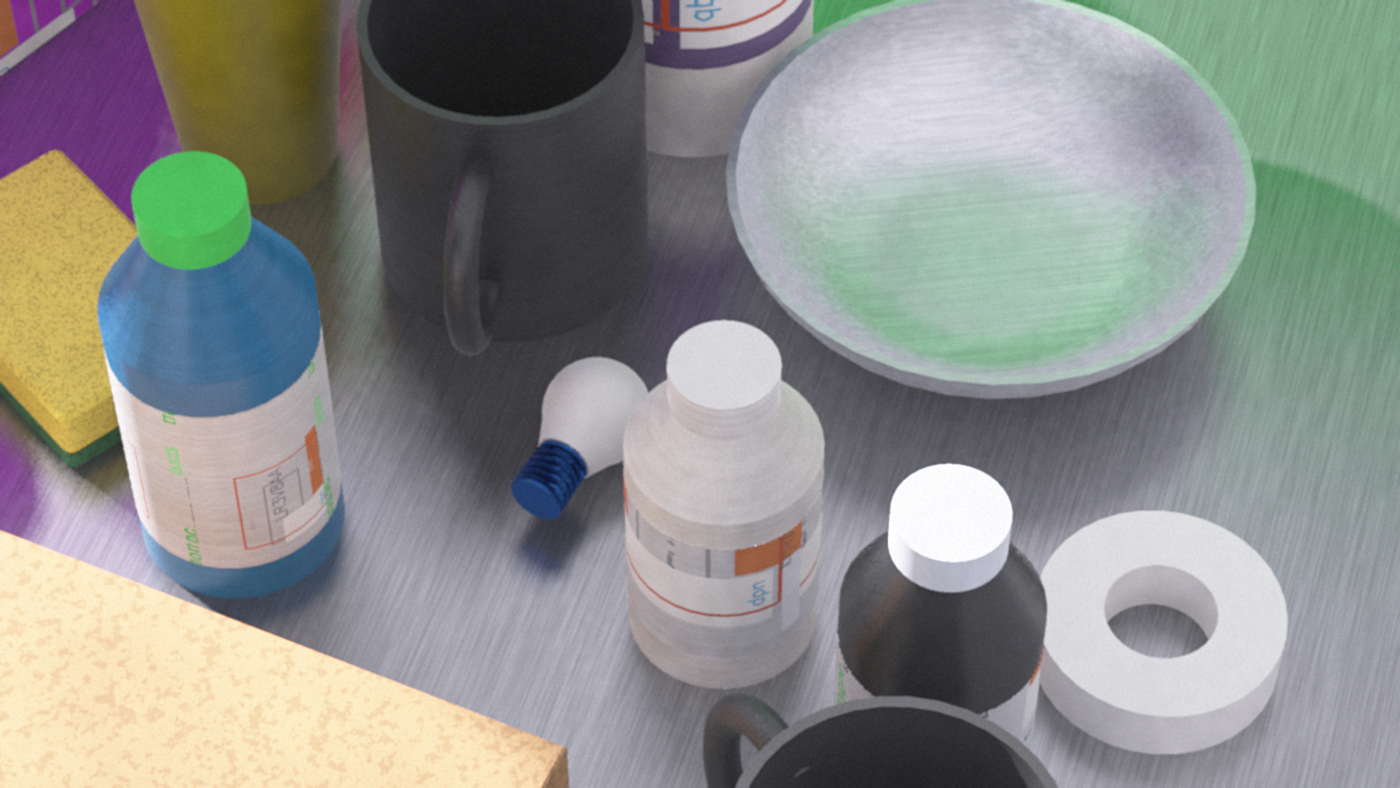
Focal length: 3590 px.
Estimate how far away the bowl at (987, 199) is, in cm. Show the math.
Real size: about 15.8 cm
Endpoints: (728, 199), (1254, 199)
Apparent size = 1254 - 728 = 526 px
Distance from the camera = focal length * real size / apparent size = 3590 * 15.8 / 526 = 107.8 cm
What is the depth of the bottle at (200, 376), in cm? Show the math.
Real size: about 5.8 cm
Endpoints: (112, 389), (325, 359)
Apparent size = sqrt((325 - 112)^2 + (389 - 359)^2) = 215 px
Distance from the camera = focal length * real size / apparent size = 3590 * 5.8 / 215 = 96.8 cm
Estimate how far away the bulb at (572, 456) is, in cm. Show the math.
Real size: about 5.1 cm
Endpoints: (550, 518), (609, 359)
Apparent size = sqrt((609 - 550)^2 + (518 - 359)^2) = 170 px
Distance from the camera = focal length * real size / apparent size = 3590 * 5.1 / 170 = 107.7 cm
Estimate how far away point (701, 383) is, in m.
0.940
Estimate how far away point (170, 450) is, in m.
0.983
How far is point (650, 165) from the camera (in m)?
1.138
